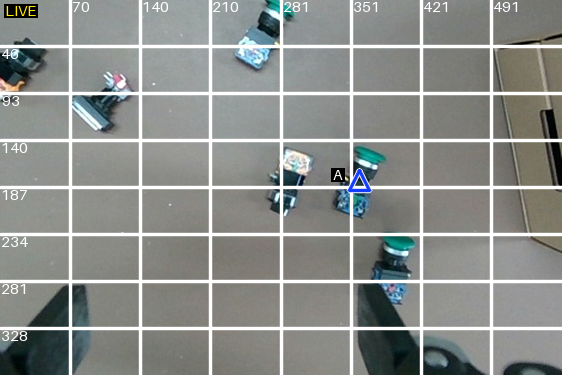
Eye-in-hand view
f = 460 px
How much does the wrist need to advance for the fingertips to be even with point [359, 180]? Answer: 37.0 cm
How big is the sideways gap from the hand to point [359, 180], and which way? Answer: right 13.8 cm
